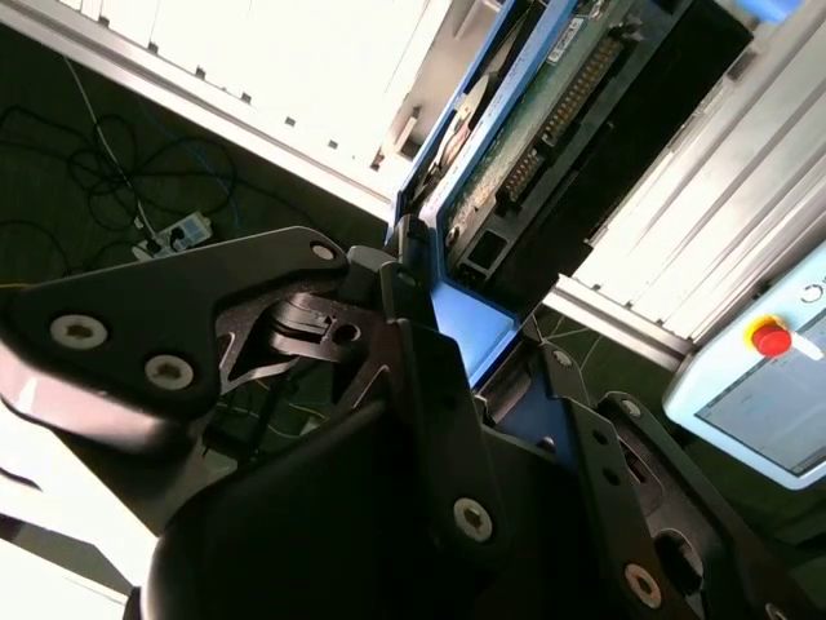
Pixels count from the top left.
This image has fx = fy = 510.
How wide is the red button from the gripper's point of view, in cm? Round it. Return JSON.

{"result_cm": 3}

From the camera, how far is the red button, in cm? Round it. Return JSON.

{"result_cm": 45}

